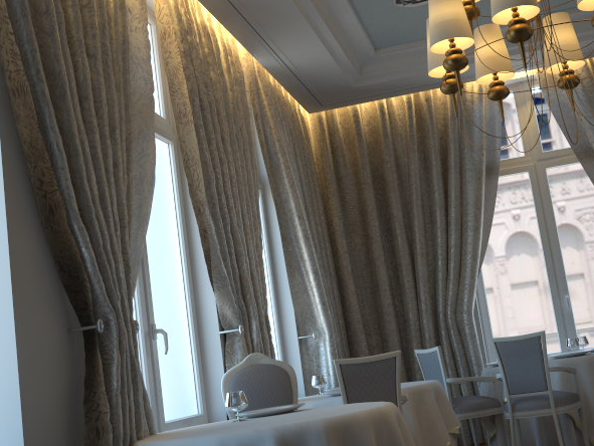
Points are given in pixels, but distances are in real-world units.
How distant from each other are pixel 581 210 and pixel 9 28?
13.8 meters

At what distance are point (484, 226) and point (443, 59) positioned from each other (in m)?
5.00

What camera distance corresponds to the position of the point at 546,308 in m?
16.3

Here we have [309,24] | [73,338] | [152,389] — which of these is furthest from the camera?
[309,24]

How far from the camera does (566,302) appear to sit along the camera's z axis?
33.1 ft

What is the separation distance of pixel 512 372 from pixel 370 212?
3244 millimetres

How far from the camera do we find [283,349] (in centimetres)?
925

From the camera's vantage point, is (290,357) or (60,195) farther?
(290,357)

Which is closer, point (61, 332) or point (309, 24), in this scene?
point (61, 332)

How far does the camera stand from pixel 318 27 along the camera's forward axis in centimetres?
814

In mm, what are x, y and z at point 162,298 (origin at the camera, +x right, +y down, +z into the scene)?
(-1059, 597, 7088)

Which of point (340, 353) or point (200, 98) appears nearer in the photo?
point (200, 98)

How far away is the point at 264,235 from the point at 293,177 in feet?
2.50

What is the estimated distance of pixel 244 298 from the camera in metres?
7.06

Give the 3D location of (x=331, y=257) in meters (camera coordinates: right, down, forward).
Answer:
(0.39, 0.39, 10.15)

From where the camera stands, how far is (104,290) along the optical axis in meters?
4.65

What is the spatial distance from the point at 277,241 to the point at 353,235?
1.46m

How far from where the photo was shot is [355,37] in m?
8.95

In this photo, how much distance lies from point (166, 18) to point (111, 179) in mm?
2020

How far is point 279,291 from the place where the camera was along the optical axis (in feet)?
30.6

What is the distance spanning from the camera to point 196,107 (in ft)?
22.4

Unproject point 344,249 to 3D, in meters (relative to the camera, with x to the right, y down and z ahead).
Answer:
(0.55, 0.31, 10.32)

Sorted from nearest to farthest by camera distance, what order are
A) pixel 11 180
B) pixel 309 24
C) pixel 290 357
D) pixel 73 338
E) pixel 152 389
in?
pixel 11 180, pixel 73 338, pixel 152 389, pixel 309 24, pixel 290 357
